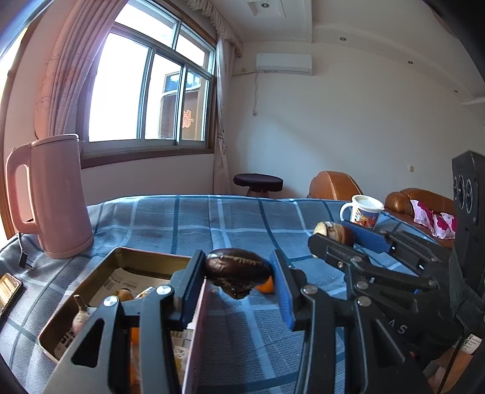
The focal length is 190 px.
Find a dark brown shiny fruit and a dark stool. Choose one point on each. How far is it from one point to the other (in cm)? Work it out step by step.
Dark brown shiny fruit: at (236, 270), depth ~ 9.7 cm
Dark stool: at (260, 184), depth ~ 208.3 cm
Offset in the image plane ~ 39.9 cm
Depth offset = 208.3 - 9.7 = 198.6 cm
Straight-line distance = sqrt(offset in the image plane**2 + depth offset**2) = sqrt(39.9**2 + 198.6**2) = 202.6 cm
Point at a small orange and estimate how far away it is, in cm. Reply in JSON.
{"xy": [266, 288], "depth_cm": 23.2}
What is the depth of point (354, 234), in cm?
14.9
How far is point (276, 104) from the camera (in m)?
2.223
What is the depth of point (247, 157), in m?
2.562
